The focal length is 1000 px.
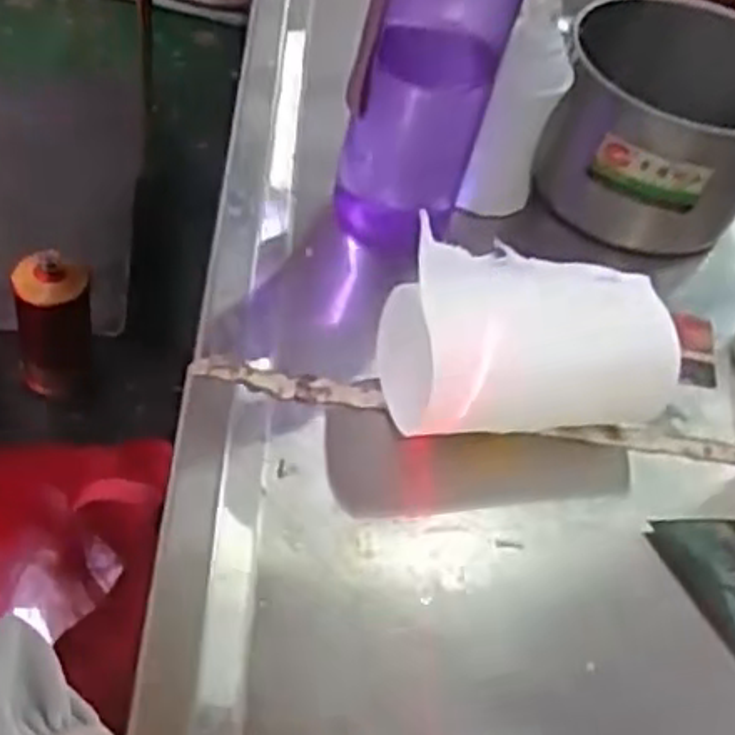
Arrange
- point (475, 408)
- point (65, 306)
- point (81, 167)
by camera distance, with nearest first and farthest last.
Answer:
point (475, 408), point (65, 306), point (81, 167)

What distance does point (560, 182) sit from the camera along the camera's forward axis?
64.6 cm

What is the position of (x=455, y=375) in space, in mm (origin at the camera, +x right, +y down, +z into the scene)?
(40, 5, 485)

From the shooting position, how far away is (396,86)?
1.768 ft

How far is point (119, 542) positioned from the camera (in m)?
0.847

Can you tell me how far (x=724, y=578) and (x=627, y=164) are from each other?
248mm

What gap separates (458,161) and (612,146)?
0.294 ft

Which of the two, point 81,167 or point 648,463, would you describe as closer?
point 648,463

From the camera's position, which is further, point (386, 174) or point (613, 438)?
point (386, 174)

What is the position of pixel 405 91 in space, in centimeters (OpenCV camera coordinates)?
(1.7, -14.0, 54.0)

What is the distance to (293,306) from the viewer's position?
63.2cm

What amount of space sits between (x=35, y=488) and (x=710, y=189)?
1.869 ft

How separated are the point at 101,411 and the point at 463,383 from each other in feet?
2.696

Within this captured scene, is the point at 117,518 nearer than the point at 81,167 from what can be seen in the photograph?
Yes

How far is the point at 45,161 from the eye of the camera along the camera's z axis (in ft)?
5.894

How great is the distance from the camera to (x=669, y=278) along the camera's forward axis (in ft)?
2.181

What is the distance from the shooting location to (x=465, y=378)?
0.485m

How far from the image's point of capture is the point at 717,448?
549 millimetres

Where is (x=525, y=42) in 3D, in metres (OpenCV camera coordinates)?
(0.082, -0.172, 0.579)

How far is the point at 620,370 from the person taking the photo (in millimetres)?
505

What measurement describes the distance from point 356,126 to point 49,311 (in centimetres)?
65.9

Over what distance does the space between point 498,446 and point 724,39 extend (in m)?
0.297

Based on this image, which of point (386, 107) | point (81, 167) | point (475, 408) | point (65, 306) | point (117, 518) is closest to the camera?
point (475, 408)
